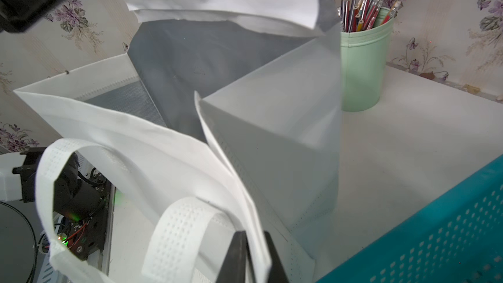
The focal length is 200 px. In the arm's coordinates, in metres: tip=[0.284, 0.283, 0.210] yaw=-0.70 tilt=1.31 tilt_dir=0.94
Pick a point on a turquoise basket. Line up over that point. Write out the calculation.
Turquoise basket: pixel (451, 258)
Spot straight below the gripper: (249, 242)
Gap right in the image ≈ 0.156 m
Gap up in the image ≈ 0.026 m, after correcting for the viewing angle (in raw pixels, the point is below the landing spot)
Image right, in the arm's axes = (cos(yaw), sin(yaw)) = (cos(-0.70), sin(-0.70)) = (0.765, -0.644)
Image up, in the arm's axes = (-sin(yaw), cos(yaw)) = (0.644, 0.765)
Move = gap right × image right + gap up × image up = 0.156 × (0.765, -0.644) + 0.026 × (0.644, 0.765) = (0.136, -0.081) m
Goal = tip + move = (0.284, 0.283) + (0.136, -0.081) = (0.420, 0.202) m
Distance to move = √(0.136² + (-0.081)²) = 0.158 m
Lined up to begin with (within 0.02 m)? 0.158 ≥ 0.02, so no
